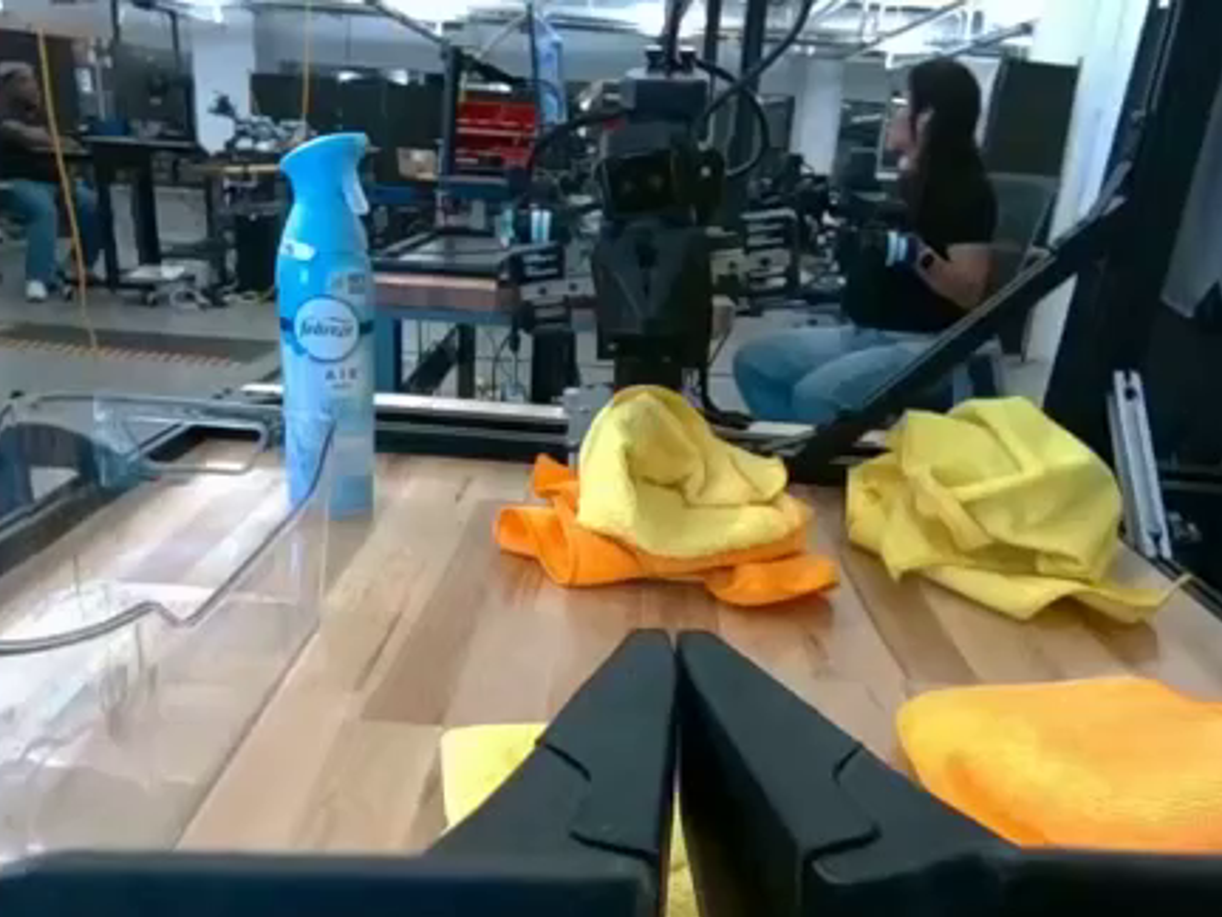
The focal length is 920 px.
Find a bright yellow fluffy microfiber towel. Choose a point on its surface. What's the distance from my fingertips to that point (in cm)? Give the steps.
Where the fingertips would meet: pixel (682, 678), depth ≈ 11.0 cm
Bright yellow fluffy microfiber towel: pixel (982, 505), depth ≈ 57.9 cm
Ahead = object depth − fingertip depth = 57.9 − 11.0 = 46.9 cm
Right of the fingertips ≈ 23.4 cm
Down from the fingertips ≈ -2.7 cm
Distance = √(ahead² + right² + down²) = √(46.9² + 23.4² + (-2.7)²) = 52.5 cm
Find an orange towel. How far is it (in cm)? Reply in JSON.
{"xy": [765, 575], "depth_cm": 54.6}
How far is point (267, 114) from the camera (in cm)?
424.0
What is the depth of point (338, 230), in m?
0.567
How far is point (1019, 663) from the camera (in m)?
0.502
